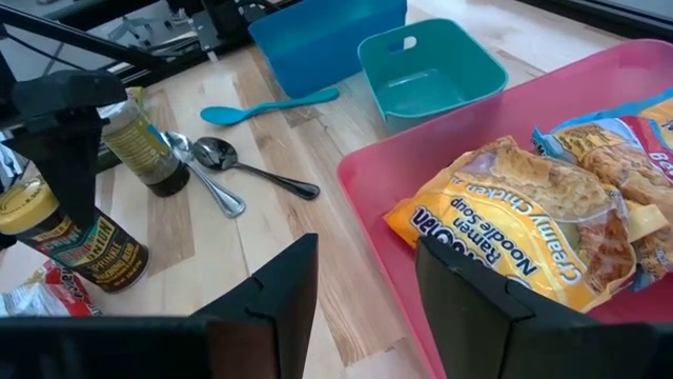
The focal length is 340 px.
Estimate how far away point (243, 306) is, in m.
0.063
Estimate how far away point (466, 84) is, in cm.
34.8
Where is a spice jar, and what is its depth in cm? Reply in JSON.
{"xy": [97, 251], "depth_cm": 27.5}
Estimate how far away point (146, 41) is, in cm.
68.9
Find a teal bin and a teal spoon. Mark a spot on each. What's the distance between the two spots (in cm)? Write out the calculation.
Teal bin: pixel (437, 74), depth ≈ 38.9 cm
Teal spoon: pixel (227, 116), depth ≈ 43.9 cm
Offset across the image ≈ 25.8 cm
Depth offset = 43.9 - 38.9 = 5.0 cm
Distance = sqrt(offset across the image^2 + depth offset^2) = sqrt(25.8^2 + 5.0^2) = 26.3 cm
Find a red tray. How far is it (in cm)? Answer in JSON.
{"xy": [623, 75], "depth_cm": 26.7}
